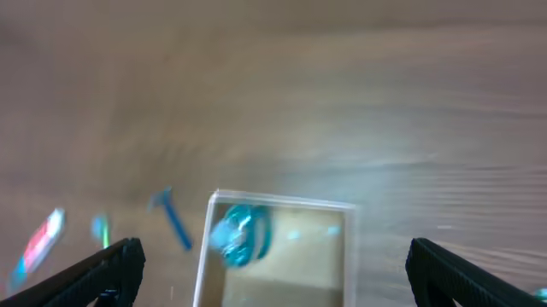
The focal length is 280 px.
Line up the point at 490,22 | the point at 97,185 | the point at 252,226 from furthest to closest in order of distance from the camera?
the point at 97,185 → the point at 490,22 → the point at 252,226

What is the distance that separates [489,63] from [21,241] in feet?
2.985

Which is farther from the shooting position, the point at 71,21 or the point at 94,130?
the point at 71,21

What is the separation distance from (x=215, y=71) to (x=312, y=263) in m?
0.399

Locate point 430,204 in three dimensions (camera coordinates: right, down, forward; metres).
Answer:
(0.241, 0.079, 0.416)

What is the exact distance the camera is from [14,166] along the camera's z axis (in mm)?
590

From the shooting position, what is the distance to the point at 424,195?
1.381 ft

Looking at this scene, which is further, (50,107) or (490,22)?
(50,107)

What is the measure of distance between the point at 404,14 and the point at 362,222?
37.7cm

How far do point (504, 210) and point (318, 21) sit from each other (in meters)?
0.435

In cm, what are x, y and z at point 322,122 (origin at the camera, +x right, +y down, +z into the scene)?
(9.0, -5.2, 48.4)

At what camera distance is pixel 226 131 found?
51.5 cm

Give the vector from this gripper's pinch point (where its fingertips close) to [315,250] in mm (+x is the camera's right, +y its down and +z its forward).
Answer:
(69, 117, 333)

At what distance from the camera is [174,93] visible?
560 mm

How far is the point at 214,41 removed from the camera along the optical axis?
0.576 meters

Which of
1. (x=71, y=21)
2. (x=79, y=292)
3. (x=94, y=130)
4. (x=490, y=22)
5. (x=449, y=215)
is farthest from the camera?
(x=71, y=21)

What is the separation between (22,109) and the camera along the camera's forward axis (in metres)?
0.631

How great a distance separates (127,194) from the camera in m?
0.519

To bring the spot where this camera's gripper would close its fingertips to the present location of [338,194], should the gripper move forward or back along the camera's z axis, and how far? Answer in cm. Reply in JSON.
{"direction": "forward", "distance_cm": 35.1}

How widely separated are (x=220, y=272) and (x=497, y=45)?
59.4cm

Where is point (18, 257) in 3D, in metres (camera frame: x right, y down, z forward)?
(-0.485, 0.203, 0.528)

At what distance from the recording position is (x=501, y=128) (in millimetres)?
425

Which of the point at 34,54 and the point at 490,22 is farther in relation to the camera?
the point at 34,54

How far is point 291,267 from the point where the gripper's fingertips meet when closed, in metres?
0.364

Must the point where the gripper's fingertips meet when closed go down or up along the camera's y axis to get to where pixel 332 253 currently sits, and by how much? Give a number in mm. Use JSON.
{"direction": "down", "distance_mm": 120}

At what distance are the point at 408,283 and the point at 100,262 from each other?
0.432 m

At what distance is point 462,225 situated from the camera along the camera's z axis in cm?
40.1
